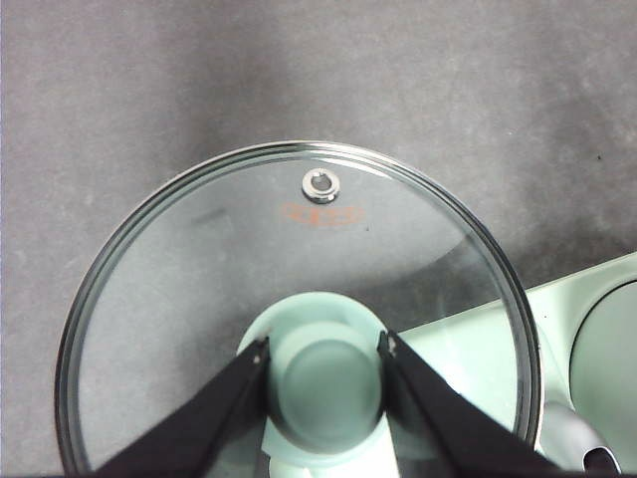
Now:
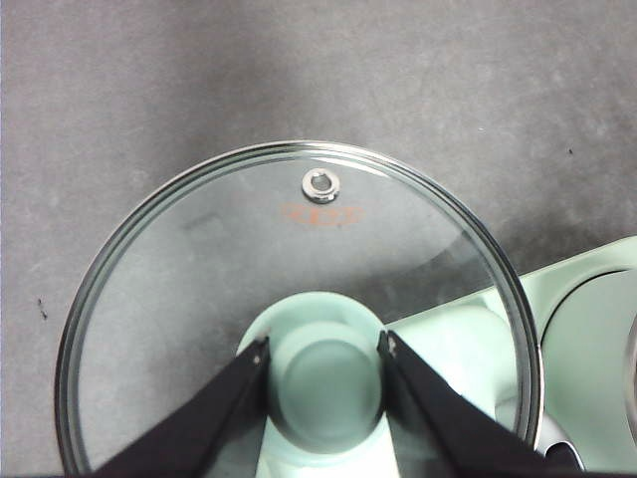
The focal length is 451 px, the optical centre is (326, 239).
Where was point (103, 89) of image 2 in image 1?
[137, 89]
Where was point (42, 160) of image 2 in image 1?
[77, 159]
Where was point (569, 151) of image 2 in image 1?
[598, 157]
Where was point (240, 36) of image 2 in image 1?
[272, 38]
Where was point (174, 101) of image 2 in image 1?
[207, 102]
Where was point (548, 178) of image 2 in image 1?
[577, 184]
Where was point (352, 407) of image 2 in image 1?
moved
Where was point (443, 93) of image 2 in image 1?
[472, 97]
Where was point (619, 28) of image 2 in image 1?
out of view
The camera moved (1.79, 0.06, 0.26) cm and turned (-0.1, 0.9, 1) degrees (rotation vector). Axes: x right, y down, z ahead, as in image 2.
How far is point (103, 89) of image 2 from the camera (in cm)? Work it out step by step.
Match in image 1: (137, 89)
Lens distortion: small
With the camera's turn undone = (137, 89) rotated by (0.1, -0.9, -1) degrees = (126, 91)
Shift in x = 126 - 103 = 23 px
Pixels from centre = 126 - 326 = -200 px
Depth = (focal length * move right - pixels from centre * move ahead) / shift = (451 * 1.79 - (-200) * 0.26) / 23 = (807.29 - (-52)) / 23 = 859.29 / 23 = 37.4 cm
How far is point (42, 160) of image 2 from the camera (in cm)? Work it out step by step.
Match in image 1: (77, 159)
Lens distortion: small
With the camera's turn undone = (77, 159) rotated by (0.1, -0.9, -1) degrees = (66, 162)
Shift in x = 66 - 42 = 24 px
Pixels from centre = 66 - 326 = -260 px
Depth = (focal length * move right - pixels from centre * move ahead) / shift = (451 * 1.79 - (-260) * 0.26) / 24 = (807.29 - (-67.6)) / 24 = 874.89 / 24 = 36.5 cm
